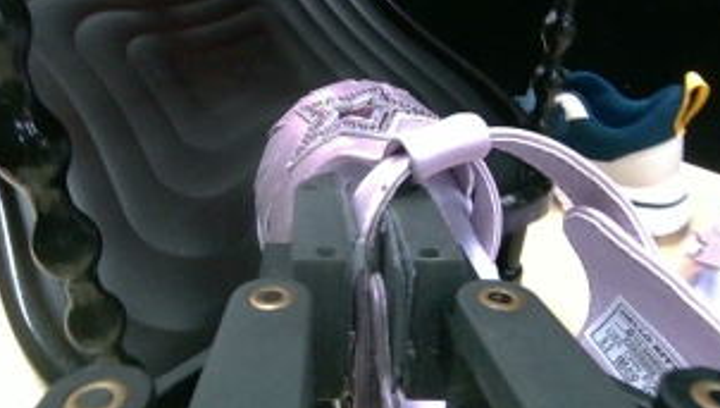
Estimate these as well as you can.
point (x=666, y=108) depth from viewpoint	37cm
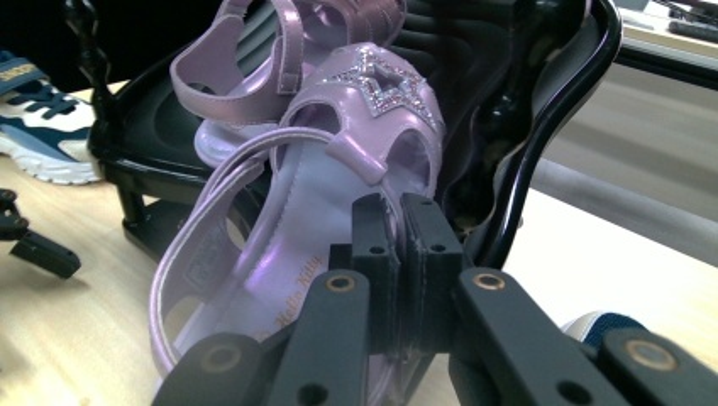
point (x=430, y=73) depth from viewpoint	25cm
